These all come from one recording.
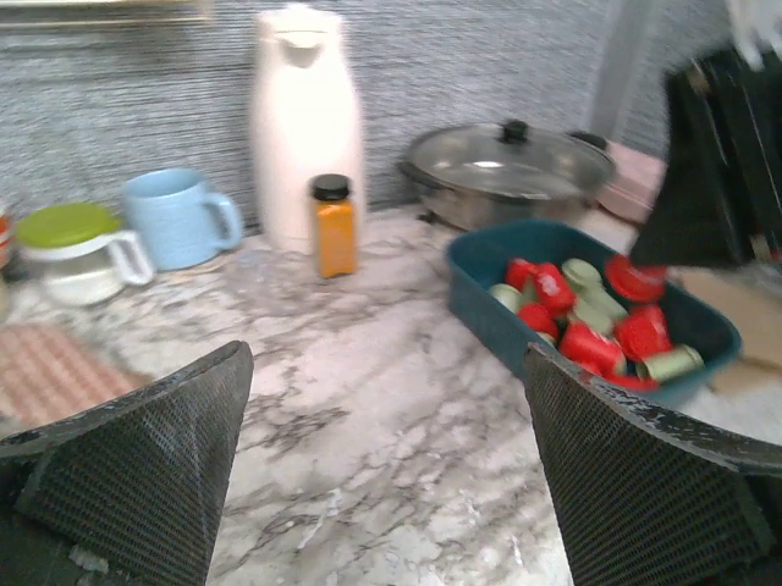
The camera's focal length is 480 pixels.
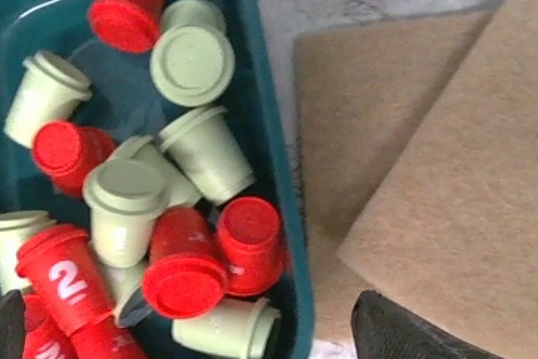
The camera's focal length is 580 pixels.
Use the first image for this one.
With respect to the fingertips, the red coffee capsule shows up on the right side of the frame.
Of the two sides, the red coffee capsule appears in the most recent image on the left.
